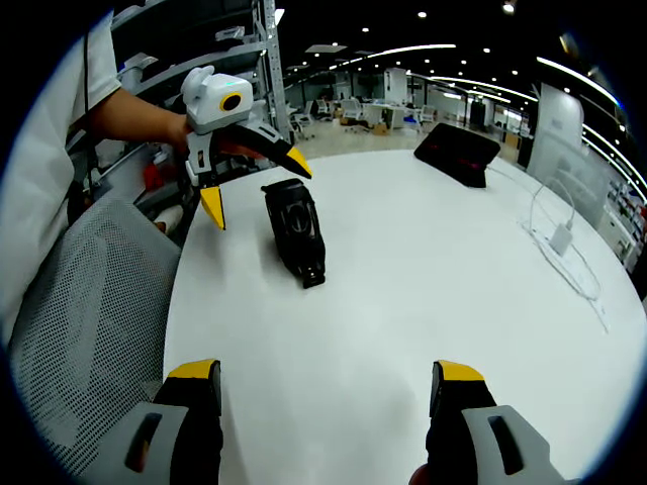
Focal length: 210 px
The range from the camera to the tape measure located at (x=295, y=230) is 19.6 cm.
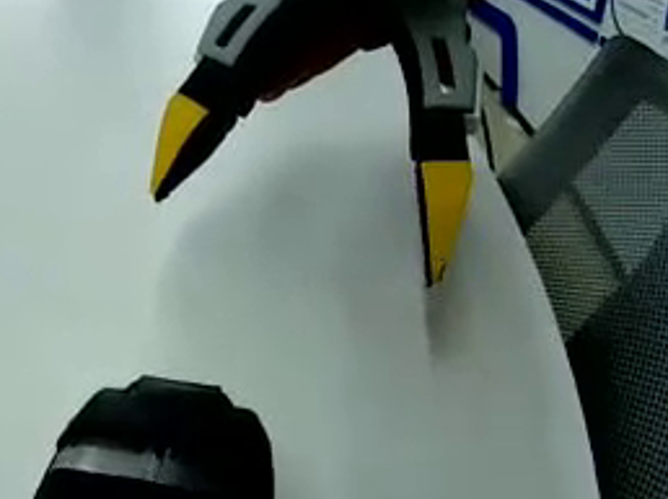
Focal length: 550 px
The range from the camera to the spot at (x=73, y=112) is 38.2 cm.
